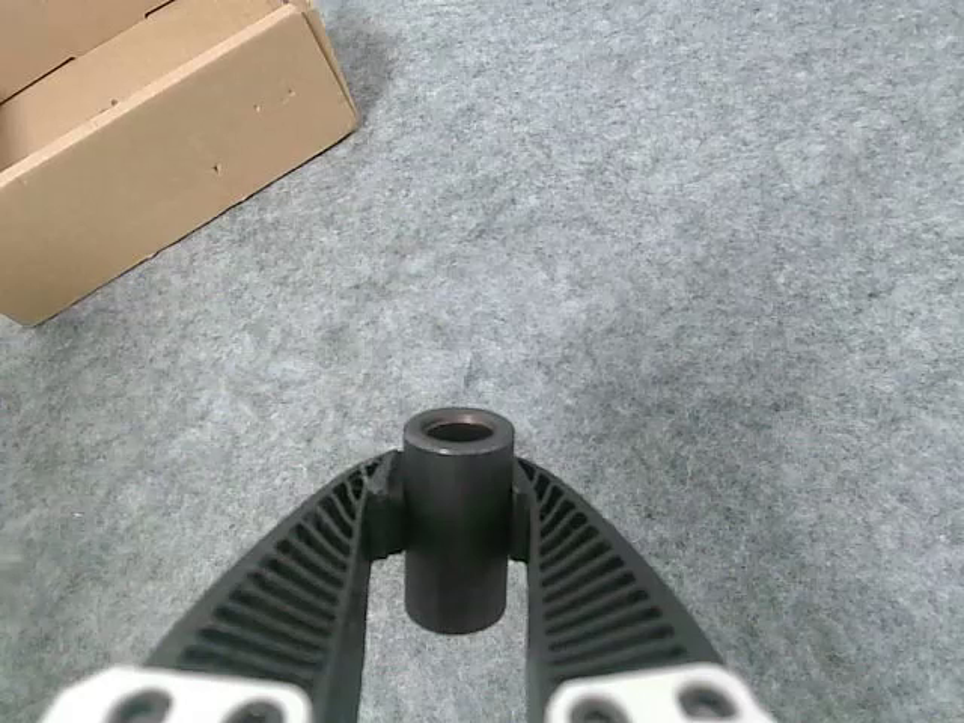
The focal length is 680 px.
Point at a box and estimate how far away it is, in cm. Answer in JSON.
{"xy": [152, 151], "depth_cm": 28.9}
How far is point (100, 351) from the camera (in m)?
0.307
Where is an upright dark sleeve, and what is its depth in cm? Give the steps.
Pixel: (455, 527)
Edge pixels: (458, 408), (458, 633)
Size in the image = 633 - 408 = 225 px
Physical size ~ 4.2 cm
Distance from the camera = focal length * physical size / size in the image = 680 * 4.2 / 225 = 12.7 cm
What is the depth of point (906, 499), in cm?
21.3
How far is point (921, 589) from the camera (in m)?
0.201
